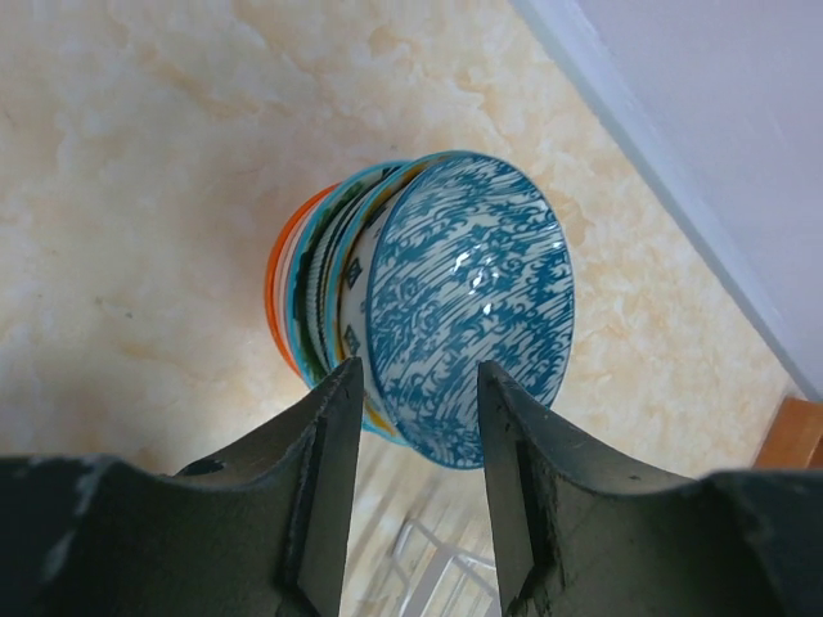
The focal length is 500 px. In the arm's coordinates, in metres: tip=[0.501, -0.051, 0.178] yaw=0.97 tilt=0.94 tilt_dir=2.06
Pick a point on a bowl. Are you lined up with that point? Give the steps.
Bowl: pixel (470, 283)
Spot straight below the gripper: (276, 327)
Error right in the picture ≈ 0.069 m
Error up in the picture ≈ 0.025 m
Picture right, in the arm's axes = (cos(yaw), sin(yaw)) = (cos(0.97), sin(0.97)) = (0.565, 0.825)
Picture up, in the arm's axes = (-sin(yaw), cos(yaw)) = (-0.825, 0.565)
Move = error right · picture right + error up · picture up = 0.069 · (0.565, 0.825) + 0.025 · (-0.825, 0.565) = (0.018, 0.071) m
Goal = tip + move = (0.501, -0.051) + (0.018, 0.071) = (0.519, 0.020) m
Length of the move = √(0.018² + 0.071²) = 0.073 m
Lined up (within 0.02 m)? 0.073 ≥ 0.02, so no
